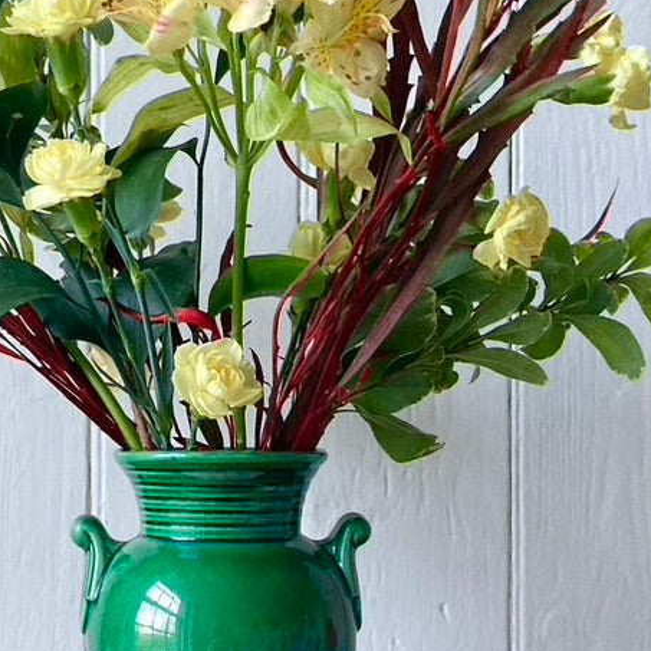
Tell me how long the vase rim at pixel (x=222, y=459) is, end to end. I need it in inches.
4.0 inches
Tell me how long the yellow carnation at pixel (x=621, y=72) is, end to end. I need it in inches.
2.0 inches
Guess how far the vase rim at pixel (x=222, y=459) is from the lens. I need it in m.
0.966 metres
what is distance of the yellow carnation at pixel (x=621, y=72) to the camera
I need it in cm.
94.2 centimetres
